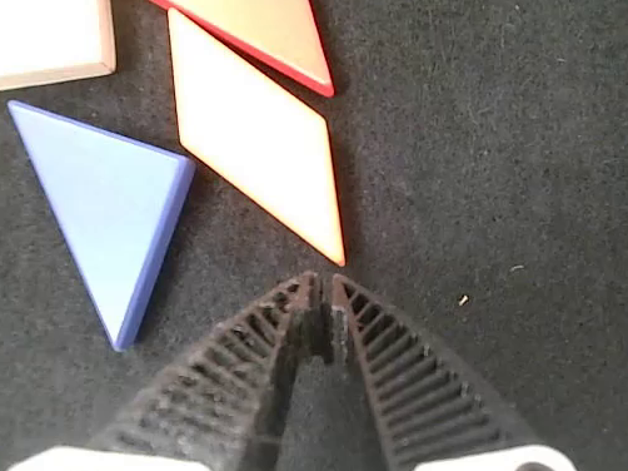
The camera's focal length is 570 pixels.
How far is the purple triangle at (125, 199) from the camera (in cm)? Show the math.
Real size ≈ 3.3 cm
Endpoints: (60, 229), (194, 169)
Size in pixels = √((194 − 60)² + (229 − 169)²) = 147 px
Depth = focal length × real size ÷ size in pixels = 570 × 3.3 ÷ 147 = 12.8 cm
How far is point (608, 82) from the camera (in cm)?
13.8
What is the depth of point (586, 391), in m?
0.132
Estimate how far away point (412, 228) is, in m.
0.136
